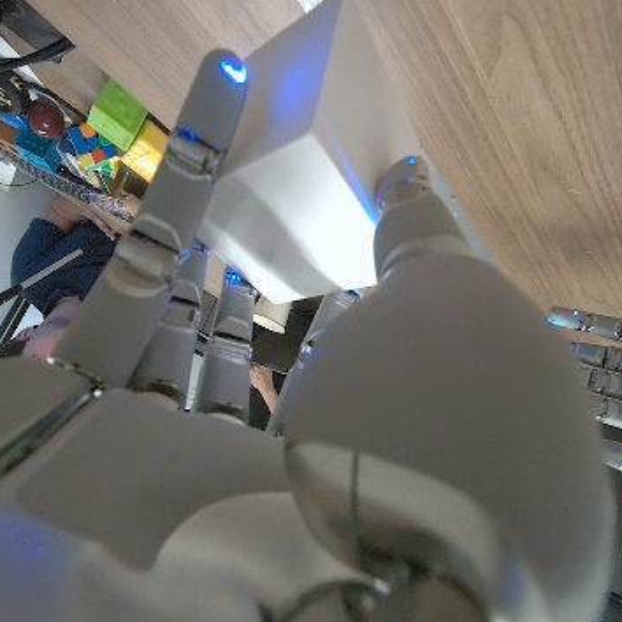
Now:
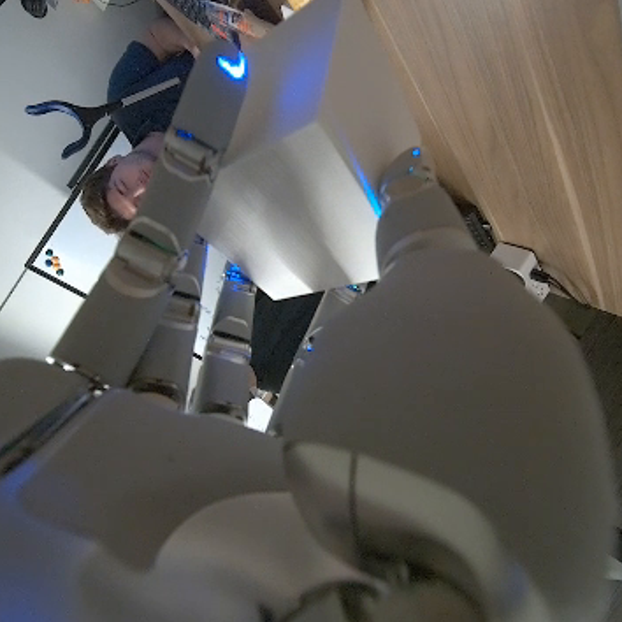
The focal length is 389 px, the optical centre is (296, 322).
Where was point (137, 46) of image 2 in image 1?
[39, 222]
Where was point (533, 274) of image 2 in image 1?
hidden
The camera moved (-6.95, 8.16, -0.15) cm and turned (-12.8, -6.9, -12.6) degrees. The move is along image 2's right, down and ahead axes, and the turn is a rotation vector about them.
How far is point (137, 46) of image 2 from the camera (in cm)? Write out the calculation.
Same point in image 1: (39, 222)
Lens distortion: small, but non-square pixels can throw off triangulation
Estimated depth ≈ 125.3 cm
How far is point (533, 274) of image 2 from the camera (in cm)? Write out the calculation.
Same point in image 1: hidden, so can't triangulate
Estimated depth ≈ 76.5 cm
